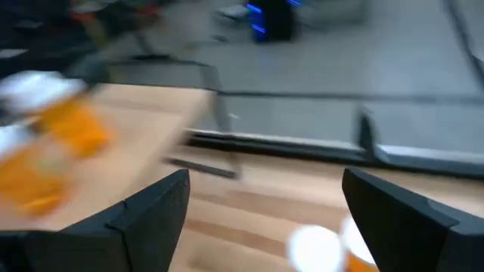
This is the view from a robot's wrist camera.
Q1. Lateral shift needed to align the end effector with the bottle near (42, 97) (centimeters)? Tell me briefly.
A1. 19.4 centimeters left, more or less.

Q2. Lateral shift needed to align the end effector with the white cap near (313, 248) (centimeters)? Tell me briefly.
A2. 4.7 centimeters right, more or less.

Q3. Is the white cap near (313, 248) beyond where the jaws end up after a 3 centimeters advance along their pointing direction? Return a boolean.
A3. True

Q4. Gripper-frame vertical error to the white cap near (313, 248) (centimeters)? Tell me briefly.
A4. 11.0 centimeters down relative to the gripper axis.

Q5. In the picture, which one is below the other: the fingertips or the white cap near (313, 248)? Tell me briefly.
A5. The white cap near (313, 248) appears below the fingertips in the picture.

